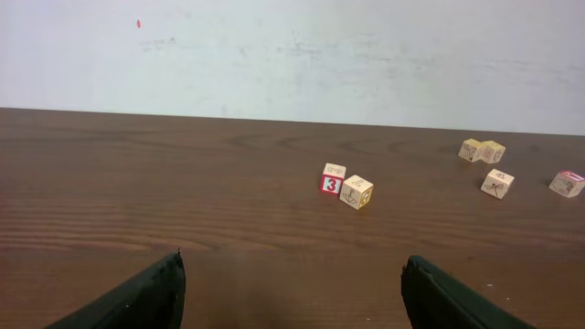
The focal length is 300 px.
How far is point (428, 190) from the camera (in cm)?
44.5
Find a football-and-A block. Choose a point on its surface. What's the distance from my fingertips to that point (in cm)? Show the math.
Where the fingertips would meet: pixel (291, 270), depth ≈ 9.5 cm
Football-and-A block: pixel (334, 172), depth ≈ 40.5 cm
Forward = object depth − fingertip depth = 40.5 − 9.5 = 31.0 cm
Right of the fingertips ≈ 5.4 cm
Down from the fingertips ≈ -2.4 cm
Straight-line distance = √(forward² + right² + down²) = √(31.0² + 5.4² + (-2.4)²) = 31.6 cm
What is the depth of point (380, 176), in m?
0.467
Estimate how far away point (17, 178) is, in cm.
38.5
